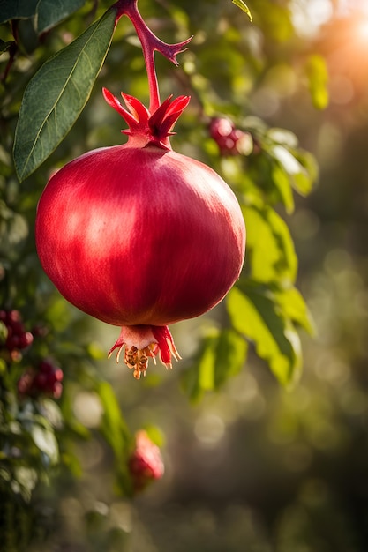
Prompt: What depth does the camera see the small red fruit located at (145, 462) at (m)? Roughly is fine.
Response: 0.68 m

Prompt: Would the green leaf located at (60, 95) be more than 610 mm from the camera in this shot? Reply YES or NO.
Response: NO

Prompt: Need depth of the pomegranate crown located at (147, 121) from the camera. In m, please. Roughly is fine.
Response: 0.39 m

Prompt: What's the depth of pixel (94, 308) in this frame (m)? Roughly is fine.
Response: 0.37 m

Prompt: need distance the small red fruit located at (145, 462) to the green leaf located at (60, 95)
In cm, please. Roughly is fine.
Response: 36 cm

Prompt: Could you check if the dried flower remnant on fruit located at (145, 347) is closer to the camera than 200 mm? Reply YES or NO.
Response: NO

